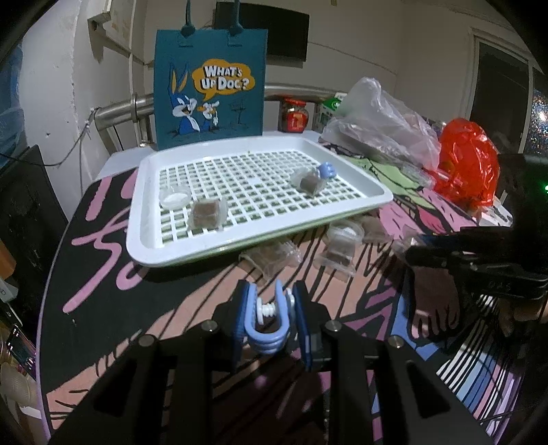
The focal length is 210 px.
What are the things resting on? They are on a table covered with a dark, colourful patterned cloth with a scalloped edge.
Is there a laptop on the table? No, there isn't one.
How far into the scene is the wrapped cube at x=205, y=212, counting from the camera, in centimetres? Roughly 20.1 cm.
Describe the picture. A white tray with striped slots sits on a patterned tablecloth among small clear-wrapped items, with plastic bags and a blue cartoon bag behind it and dark gripper parts in front.
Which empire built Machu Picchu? The Inca Empire
